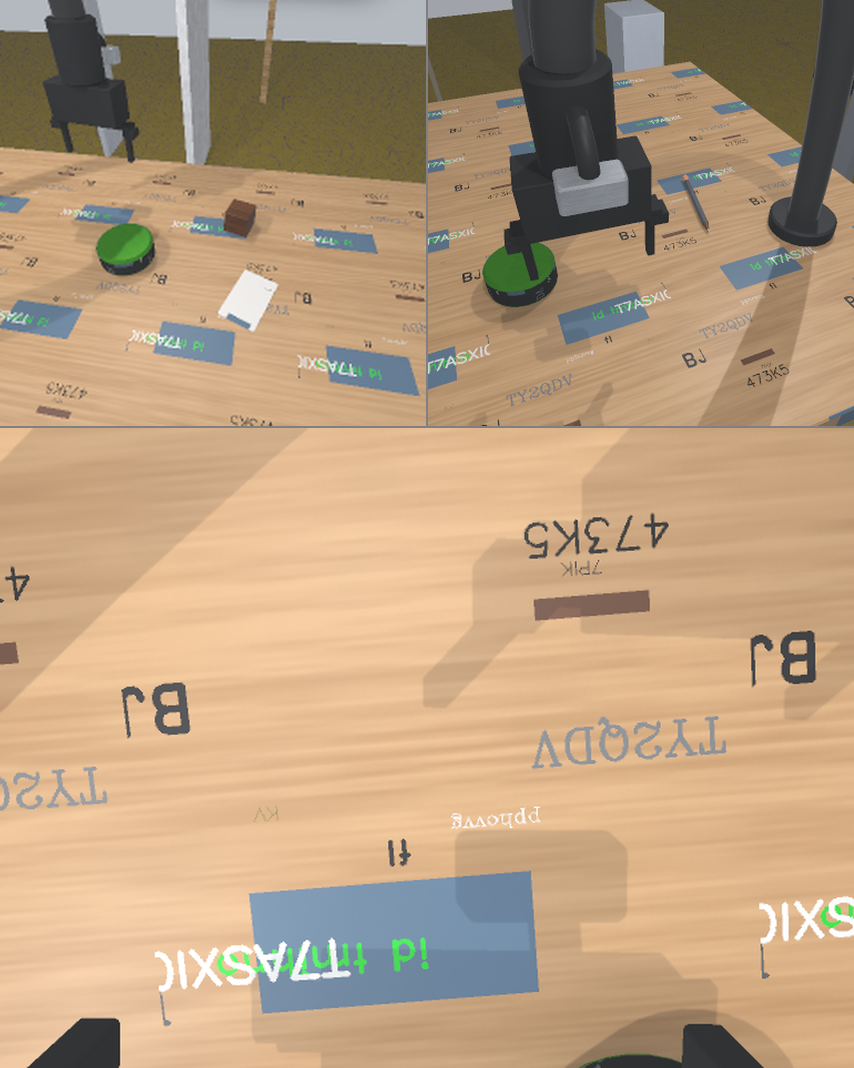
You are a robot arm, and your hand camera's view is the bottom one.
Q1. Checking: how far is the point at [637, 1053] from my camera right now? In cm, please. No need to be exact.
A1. 24 centimeters

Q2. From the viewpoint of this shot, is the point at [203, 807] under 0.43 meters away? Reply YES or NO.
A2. YES

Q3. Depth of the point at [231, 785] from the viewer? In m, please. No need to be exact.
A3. 0.23 meters

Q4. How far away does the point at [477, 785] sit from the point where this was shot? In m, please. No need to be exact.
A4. 0.23 meters

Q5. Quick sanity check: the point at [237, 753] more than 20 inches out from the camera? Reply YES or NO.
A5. NO

